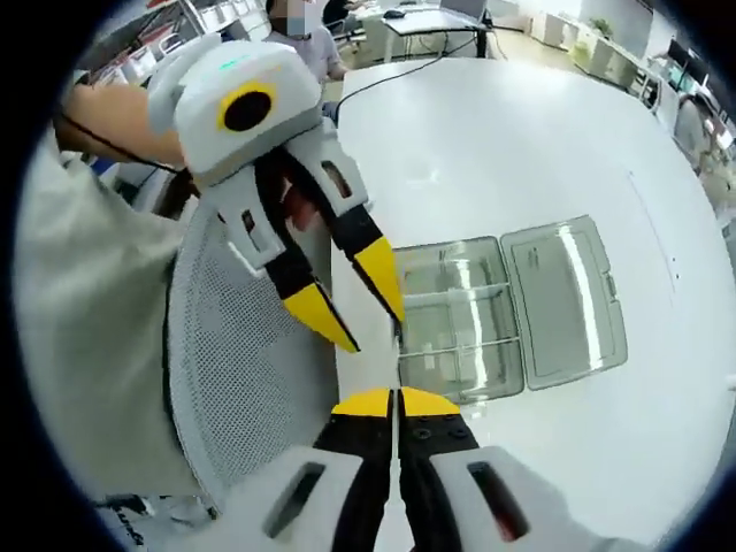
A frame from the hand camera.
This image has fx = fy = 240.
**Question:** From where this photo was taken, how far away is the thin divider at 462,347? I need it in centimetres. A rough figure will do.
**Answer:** 25 centimetres

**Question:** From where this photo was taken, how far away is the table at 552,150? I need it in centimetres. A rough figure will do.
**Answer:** 31 centimetres

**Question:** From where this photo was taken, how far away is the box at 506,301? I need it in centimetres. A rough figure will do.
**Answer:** 22 centimetres

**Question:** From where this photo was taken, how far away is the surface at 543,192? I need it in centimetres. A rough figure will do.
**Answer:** 29 centimetres

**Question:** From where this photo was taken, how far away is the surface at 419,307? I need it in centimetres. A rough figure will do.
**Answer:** 27 centimetres

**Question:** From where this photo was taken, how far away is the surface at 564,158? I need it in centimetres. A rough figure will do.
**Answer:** 30 centimetres

